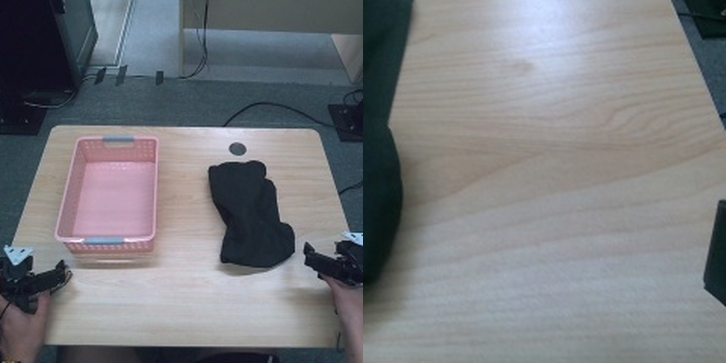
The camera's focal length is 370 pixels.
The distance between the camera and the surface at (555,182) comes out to 7 inches.
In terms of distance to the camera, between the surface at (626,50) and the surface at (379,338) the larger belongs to the surface at (626,50).
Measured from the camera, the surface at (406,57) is 9 inches away.
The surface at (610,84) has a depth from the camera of 8 inches.
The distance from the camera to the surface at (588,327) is 6 inches.
